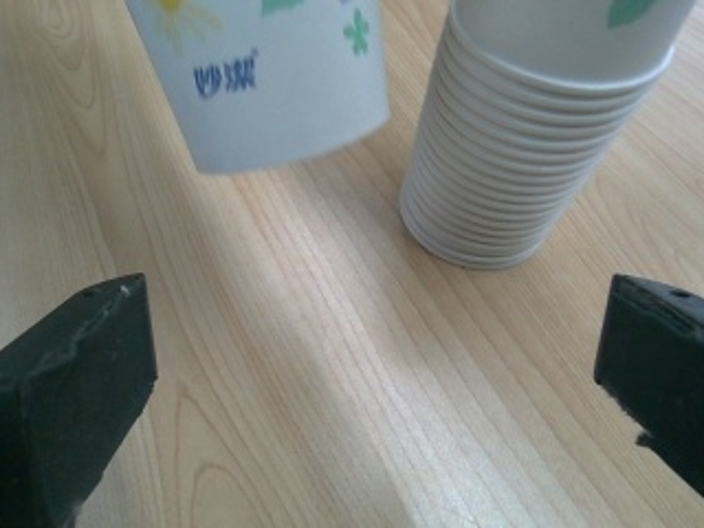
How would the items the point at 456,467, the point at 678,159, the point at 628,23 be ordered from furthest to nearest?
the point at 678,159 > the point at 456,467 > the point at 628,23

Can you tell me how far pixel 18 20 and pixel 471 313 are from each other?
341 mm

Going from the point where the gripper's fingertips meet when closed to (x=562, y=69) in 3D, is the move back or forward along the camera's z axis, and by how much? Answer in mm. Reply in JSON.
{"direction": "forward", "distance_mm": 25}

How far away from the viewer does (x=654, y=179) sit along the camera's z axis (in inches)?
10.46

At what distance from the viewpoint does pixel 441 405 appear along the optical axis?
0.187 m

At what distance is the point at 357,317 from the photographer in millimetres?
204

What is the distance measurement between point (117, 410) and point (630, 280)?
0.297ft

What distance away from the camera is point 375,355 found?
0.196m

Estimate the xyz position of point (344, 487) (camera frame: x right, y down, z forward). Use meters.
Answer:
(-0.003, 0.079, 0.168)

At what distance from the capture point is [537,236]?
0.692 feet

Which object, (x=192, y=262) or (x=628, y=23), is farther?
(x=192, y=262)

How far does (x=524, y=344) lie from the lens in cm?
20.4

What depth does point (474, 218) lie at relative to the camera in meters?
0.195

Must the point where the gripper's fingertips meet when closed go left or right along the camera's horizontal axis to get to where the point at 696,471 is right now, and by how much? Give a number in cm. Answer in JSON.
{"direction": "right", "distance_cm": 4.9}

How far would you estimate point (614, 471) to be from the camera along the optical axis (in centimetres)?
17.9

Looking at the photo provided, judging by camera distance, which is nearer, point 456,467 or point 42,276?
point 456,467

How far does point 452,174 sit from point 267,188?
3.87 inches

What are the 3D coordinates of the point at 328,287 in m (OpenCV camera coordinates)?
(-0.011, 0.010, 0.211)

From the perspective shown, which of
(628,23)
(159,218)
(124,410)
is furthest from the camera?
(159,218)

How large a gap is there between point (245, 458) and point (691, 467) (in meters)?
0.137

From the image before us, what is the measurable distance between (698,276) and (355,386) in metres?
0.173

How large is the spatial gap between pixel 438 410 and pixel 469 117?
10.8cm

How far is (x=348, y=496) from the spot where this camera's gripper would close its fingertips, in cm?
9.0

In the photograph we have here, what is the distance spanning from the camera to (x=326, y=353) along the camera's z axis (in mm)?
194

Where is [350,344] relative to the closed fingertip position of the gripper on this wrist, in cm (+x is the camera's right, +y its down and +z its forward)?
(-0.4, 2.5, 8.5)

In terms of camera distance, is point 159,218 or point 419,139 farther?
point 159,218

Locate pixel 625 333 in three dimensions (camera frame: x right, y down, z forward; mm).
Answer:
(48, 12, 86)
